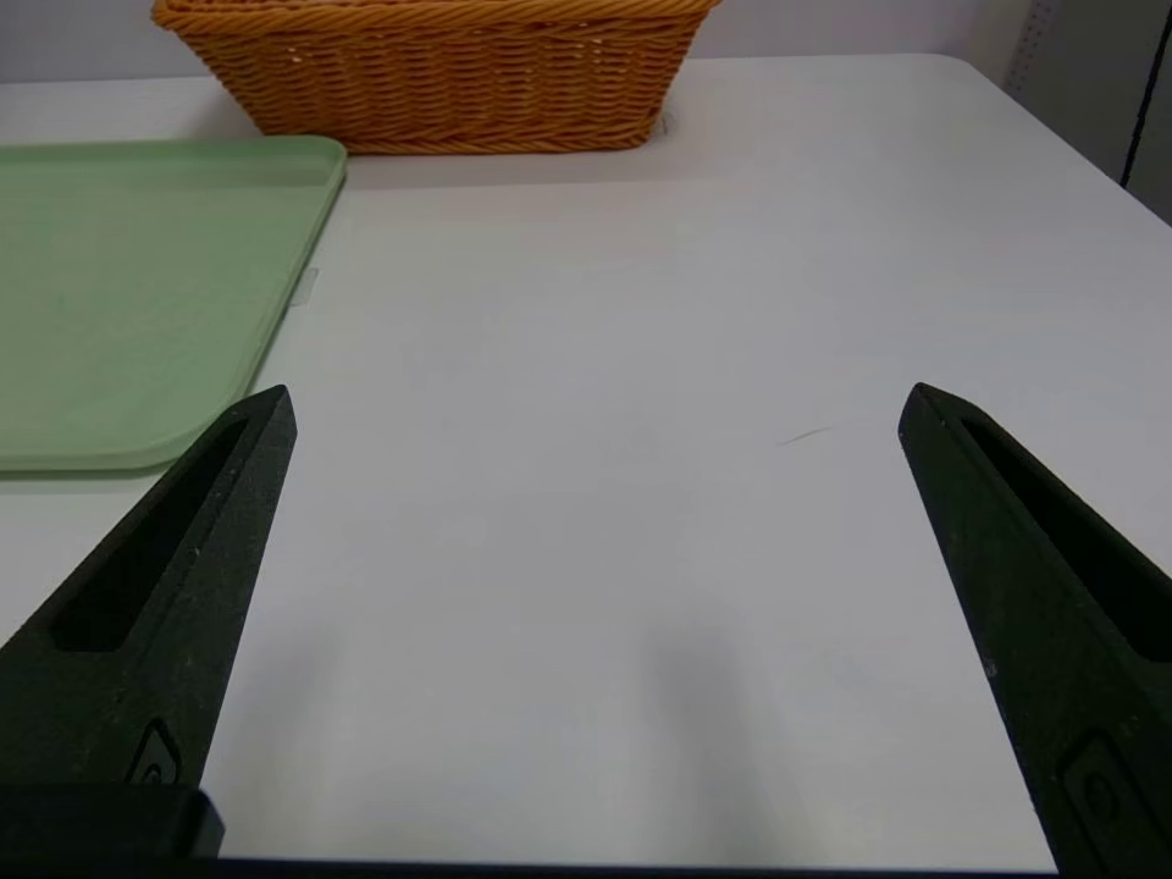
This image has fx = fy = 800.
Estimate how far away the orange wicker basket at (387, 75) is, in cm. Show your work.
Actual span ≈ 24.4 cm
Opposite edges: (216, 76), (673, 76)
Apparent span = 673 - 216 = 457 px
Distance from the camera = focal length * actual span / apparent span = 800 * 24.4 / 457 = 42.7 cm
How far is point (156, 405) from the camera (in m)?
0.291
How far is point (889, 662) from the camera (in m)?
0.203
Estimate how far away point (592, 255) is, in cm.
36.5
